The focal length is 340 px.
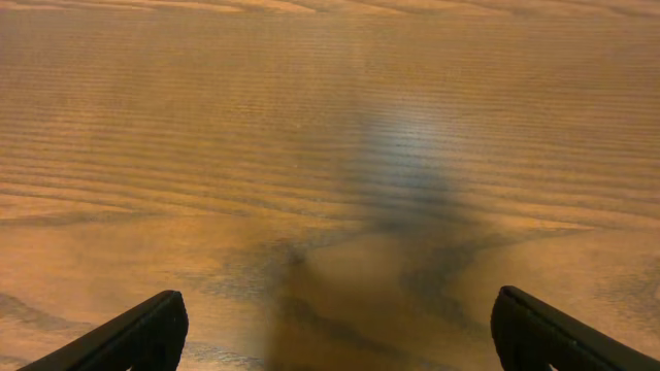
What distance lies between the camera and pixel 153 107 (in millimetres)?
236

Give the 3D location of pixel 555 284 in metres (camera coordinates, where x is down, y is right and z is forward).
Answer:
(0.052, 0.117, 0.174)

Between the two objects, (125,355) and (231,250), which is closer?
(125,355)

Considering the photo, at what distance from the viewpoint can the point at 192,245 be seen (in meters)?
0.191

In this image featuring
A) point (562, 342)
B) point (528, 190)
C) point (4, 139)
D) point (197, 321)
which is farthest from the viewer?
point (4, 139)

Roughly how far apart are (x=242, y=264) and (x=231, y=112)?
10.7cm

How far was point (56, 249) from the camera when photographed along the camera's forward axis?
192mm

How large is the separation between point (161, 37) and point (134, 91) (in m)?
0.056

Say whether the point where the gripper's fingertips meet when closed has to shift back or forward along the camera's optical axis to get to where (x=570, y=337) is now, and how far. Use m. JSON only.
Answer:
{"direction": "back", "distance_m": 0.031}

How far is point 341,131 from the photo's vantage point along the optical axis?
0.221m

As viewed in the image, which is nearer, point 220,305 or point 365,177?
point 220,305

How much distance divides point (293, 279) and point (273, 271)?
1.2cm

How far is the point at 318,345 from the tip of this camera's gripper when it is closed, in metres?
0.085

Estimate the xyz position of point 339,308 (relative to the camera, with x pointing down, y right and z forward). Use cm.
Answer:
(6.4, 0.4, 17.3)

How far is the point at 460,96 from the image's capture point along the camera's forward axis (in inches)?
9.09

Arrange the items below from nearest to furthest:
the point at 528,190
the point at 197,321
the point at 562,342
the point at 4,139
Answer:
the point at 562,342, the point at 197,321, the point at 528,190, the point at 4,139

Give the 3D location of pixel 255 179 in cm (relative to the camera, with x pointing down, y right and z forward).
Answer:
(-0.4, -4.8, 20.8)

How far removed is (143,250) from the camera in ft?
0.625

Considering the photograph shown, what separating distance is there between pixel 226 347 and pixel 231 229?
63mm

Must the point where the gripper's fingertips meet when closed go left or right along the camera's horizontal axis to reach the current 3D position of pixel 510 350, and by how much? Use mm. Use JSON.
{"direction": "right", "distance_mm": 45}

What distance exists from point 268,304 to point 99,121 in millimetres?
178

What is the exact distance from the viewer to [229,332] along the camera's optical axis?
17.0cm

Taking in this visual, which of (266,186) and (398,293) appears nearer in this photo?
(398,293)

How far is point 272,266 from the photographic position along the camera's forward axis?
0.604ft

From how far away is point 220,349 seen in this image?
16.7 centimetres

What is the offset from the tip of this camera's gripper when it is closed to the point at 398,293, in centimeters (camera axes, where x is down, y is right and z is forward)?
(2.3, 3.5, 8.0)

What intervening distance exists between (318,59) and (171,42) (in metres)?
0.120
